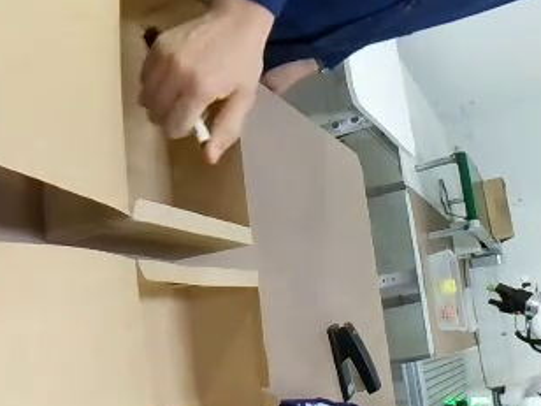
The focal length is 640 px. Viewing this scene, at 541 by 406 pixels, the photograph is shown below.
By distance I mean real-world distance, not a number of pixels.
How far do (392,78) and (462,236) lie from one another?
2.271 ft

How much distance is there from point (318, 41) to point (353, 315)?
456 mm

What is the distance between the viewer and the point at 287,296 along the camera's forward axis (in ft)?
2.740

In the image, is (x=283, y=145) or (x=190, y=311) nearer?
(x=190, y=311)

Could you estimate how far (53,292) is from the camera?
33.2cm

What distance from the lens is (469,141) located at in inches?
136.42

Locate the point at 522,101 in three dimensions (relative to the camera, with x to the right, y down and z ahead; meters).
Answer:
(1.400, -0.594, 3.363)

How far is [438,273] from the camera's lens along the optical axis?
2079mm

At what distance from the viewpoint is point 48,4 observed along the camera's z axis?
36.4cm

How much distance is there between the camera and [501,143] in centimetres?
337.5

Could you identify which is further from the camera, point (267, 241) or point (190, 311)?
point (267, 241)

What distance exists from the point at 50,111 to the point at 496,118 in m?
3.393

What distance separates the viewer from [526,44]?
2.949 meters

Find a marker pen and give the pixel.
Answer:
(199,129)

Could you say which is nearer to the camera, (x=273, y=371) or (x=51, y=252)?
(x=51, y=252)

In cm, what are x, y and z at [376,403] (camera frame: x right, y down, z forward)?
(18.3, 35.1, 106.9)

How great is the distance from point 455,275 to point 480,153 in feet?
4.478

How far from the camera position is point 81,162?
1.252ft

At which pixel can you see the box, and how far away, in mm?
(60,336), 331 mm
